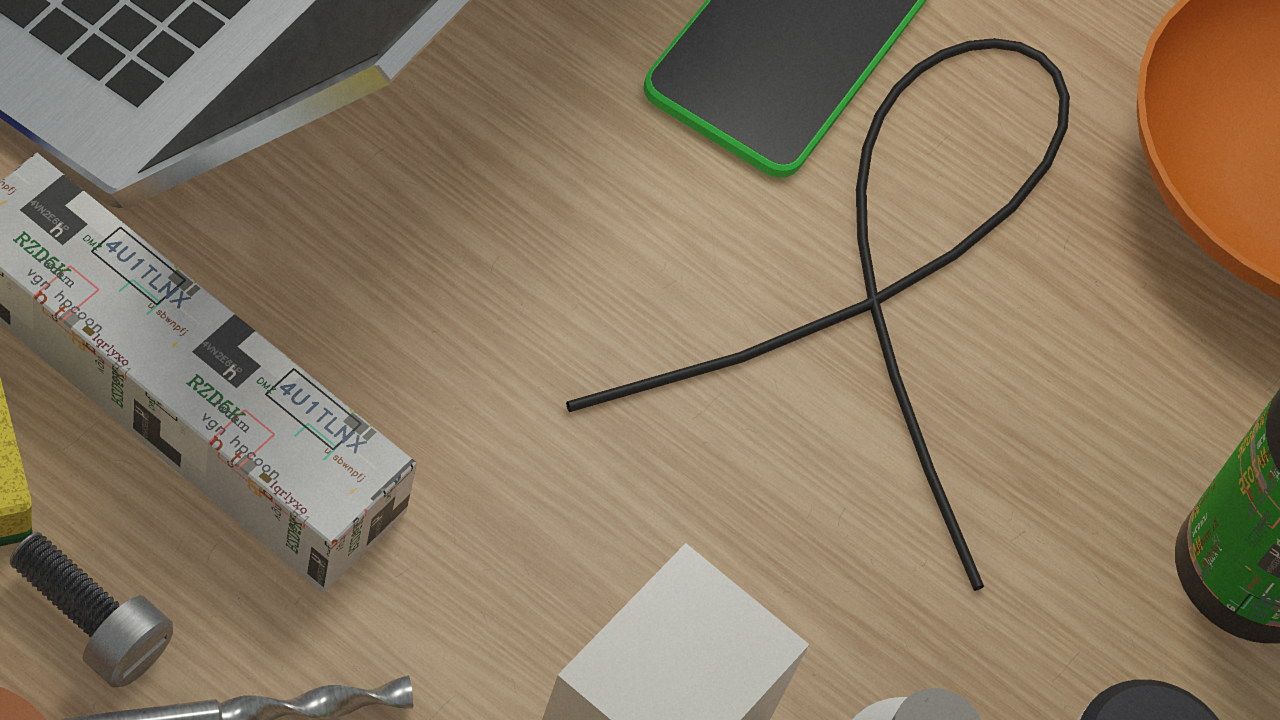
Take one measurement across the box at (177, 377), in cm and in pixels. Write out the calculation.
Real size ~ 5.8 cm
Edge pixels: (131, 433), (232, 312)
Size in the image = sqrt((232 - 131)**2 + (433 - 312)**2) = 158 px
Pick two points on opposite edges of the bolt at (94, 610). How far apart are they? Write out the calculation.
Real size ~ 6.3 cm
Edge pixels: (20, 543), (152, 663)
Size in the image = sqrt((152 - 20)**2 + (663 - 543)**2) = 178 px
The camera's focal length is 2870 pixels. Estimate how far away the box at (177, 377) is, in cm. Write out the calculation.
Depth = focal length * real size / size in the image = 2870 * 5.8 / 158 = 105.4 cm
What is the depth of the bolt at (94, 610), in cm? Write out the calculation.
Depth = focal length * real size / size in the image = 2870 * 6.3 / 178 = 101.6 cm
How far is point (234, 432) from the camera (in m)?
1.014
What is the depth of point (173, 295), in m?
1.039
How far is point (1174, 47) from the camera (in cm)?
119.5
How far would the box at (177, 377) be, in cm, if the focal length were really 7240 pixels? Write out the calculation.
Depth = focal length * real size / size in the image = 7240 * 5.8 / 158 = 265.8 cm
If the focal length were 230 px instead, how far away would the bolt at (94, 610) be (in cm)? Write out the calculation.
Depth = focal length * real size / size in the image = 230 * 6.3 / 178 = 8.1 cm
